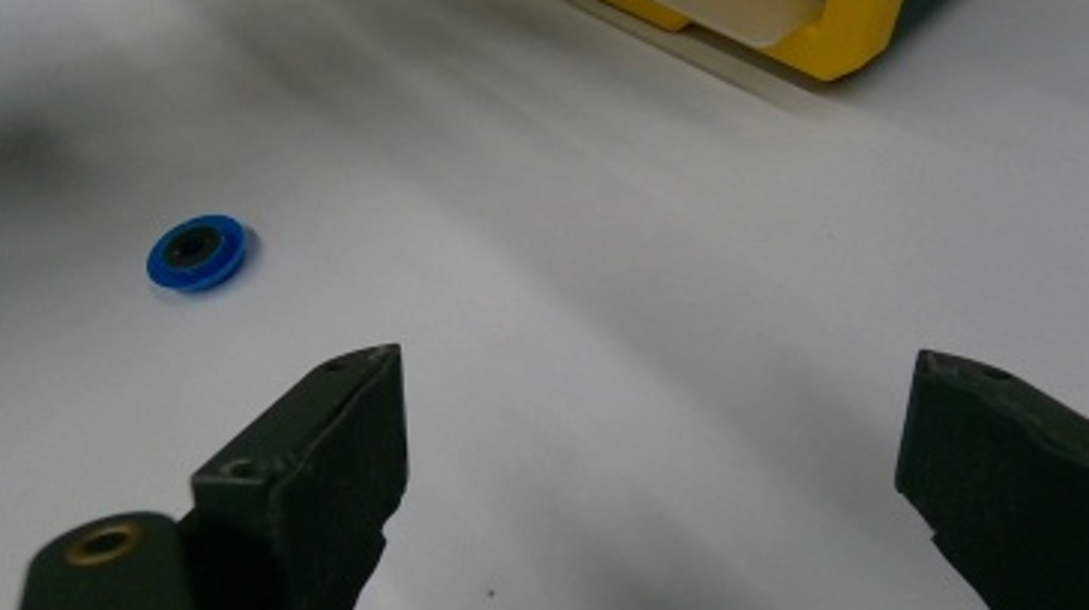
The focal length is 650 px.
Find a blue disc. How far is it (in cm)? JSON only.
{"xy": [198, 249], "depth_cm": 19.8}
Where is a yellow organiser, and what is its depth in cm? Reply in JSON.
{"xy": [821, 19], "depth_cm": 20.5}
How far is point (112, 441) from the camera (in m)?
0.172
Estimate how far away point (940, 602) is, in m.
0.134
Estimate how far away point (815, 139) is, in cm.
21.2
